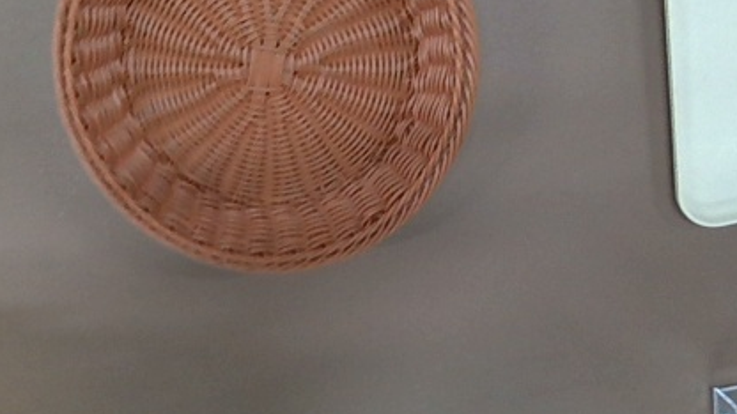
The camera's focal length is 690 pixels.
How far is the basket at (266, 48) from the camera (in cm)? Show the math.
Real size ≈ 28.5 cm
Opposite edges: (55, 54), (475, 54)
Size in pixels = 475 − 55 = 420 px
Distance from the camera = focal length × real size ÷ size in pixels = 690 × 28.5 ÷ 420 = 46.8 cm
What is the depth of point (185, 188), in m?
0.536
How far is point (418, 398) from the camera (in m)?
0.617
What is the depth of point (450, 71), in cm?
47.8
